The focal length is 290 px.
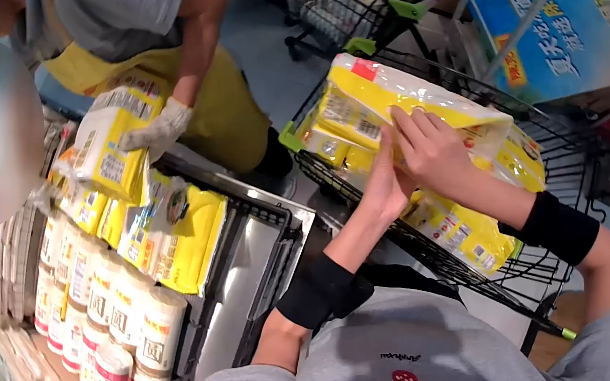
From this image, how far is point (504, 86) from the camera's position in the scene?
0.853 meters

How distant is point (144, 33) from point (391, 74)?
41.9cm

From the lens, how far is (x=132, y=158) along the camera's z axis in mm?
408

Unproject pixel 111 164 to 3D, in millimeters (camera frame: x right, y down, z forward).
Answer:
(-305, -35, 376)

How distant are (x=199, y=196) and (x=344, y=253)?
0.399m

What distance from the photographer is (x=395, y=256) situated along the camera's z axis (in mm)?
1348

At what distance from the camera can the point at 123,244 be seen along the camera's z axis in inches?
24.62

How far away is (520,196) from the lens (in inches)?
10.03

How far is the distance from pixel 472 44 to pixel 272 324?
4.422ft

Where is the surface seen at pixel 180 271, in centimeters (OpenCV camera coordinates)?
(-29.3, 19.0, 61.2)

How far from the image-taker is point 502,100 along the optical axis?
1.021 metres

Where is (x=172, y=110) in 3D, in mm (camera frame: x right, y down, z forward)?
(-237, -136, 457)

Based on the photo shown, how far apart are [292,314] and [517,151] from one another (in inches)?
29.04

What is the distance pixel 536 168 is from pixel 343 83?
704 mm

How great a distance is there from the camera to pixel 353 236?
36.0 centimetres

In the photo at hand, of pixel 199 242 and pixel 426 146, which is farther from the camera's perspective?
pixel 199 242

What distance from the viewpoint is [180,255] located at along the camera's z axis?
2.025ft

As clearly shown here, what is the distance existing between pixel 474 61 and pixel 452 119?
105.1cm

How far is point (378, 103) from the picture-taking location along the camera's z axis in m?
0.335

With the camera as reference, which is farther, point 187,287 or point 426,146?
point 187,287
